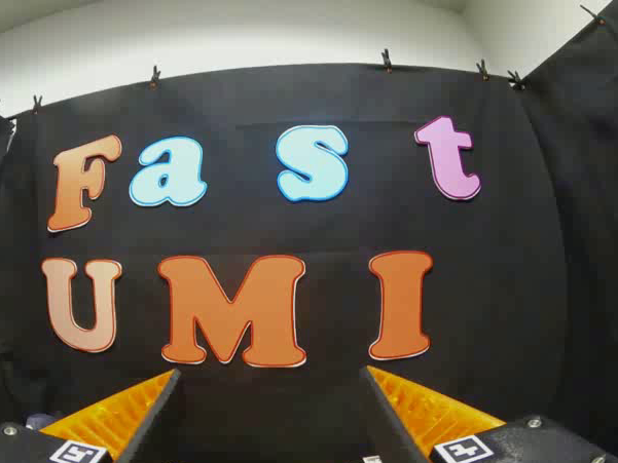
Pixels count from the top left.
The image puts the point at <382, 32> at a depth of 1665 mm.
The camera sees the point at <472, 258> at a depth of 853 mm.
The direct distance between the point at <463, 334> and the point at <9, 190> works out to 1556 mm.
The distance between the lens and the point at <9, 190> is 846 mm.
In the real scene, the point at <472, 258> and the point at <128, 89> are separated by 1264 mm, point to point.
From the camera, the point at <20, 62> is more distant than the point at <463, 334> by 379 mm.
In this image, the depth of the point at <128, 89> is roughly 963 mm.
